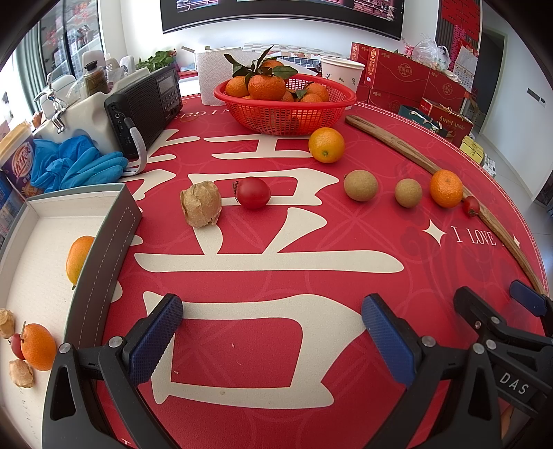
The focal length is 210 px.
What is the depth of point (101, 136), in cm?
16.3
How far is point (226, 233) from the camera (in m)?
0.14
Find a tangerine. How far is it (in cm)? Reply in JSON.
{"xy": [446, 186], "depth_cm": 13.9}
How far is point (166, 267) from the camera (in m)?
0.12
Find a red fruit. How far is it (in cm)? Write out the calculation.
Position in the image: (252, 192)
Endpoints: (236, 199), (268, 186)
Span in pixels = √((268 - 236)² + (199 - 186)²) = 35 px
Actual span ≈ 2.3 cm
Distance from the camera = focal length × actual span / span in pixels = 210 × 2.3 / 35 = 13.8 cm
